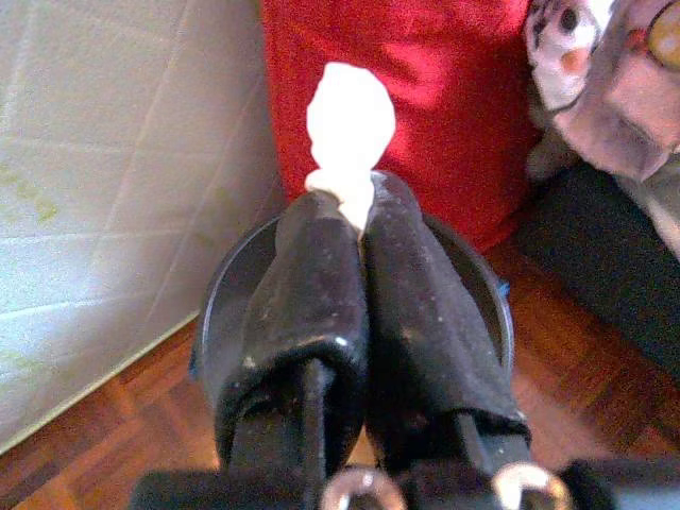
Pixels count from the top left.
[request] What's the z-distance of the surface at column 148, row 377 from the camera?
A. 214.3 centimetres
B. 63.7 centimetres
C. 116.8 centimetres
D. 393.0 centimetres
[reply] B. 63.7 centimetres
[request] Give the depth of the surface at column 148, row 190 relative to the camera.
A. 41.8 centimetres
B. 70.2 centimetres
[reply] A. 41.8 centimetres
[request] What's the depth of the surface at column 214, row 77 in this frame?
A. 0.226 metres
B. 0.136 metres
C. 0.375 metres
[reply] C. 0.375 metres
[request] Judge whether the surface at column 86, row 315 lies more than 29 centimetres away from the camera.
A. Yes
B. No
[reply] A. Yes
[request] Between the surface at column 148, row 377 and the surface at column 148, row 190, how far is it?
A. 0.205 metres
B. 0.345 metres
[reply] B. 0.345 metres
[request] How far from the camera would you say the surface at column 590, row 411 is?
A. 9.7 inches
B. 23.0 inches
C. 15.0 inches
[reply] B. 23.0 inches
